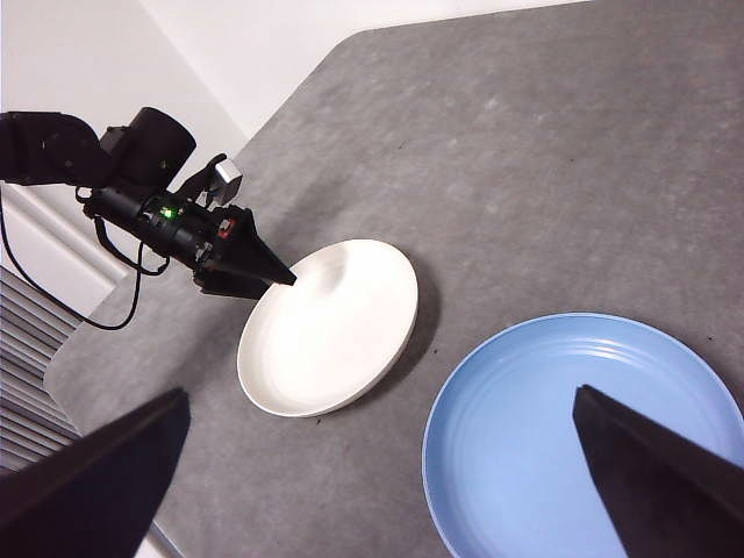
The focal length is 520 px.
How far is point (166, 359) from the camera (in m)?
0.619
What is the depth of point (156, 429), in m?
0.106
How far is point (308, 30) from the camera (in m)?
1.026
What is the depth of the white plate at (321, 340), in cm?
48.0
